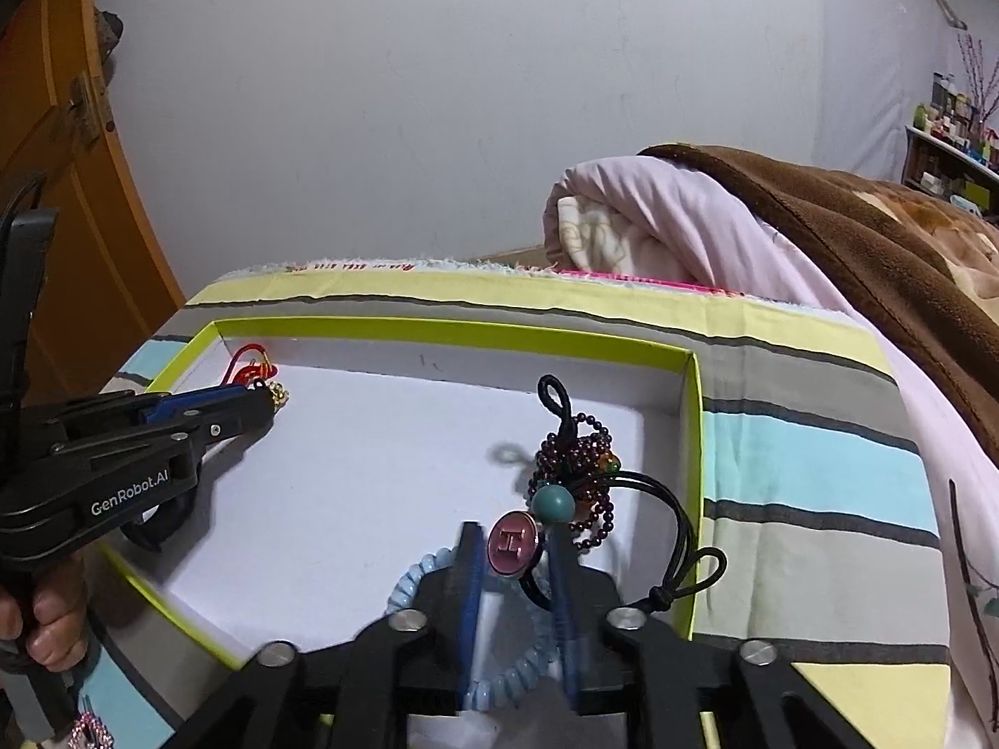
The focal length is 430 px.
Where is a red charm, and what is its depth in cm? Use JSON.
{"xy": [513, 541], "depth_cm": 12.5}
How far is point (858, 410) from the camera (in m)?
0.161
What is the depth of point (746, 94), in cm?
89.4
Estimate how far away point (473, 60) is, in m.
0.775
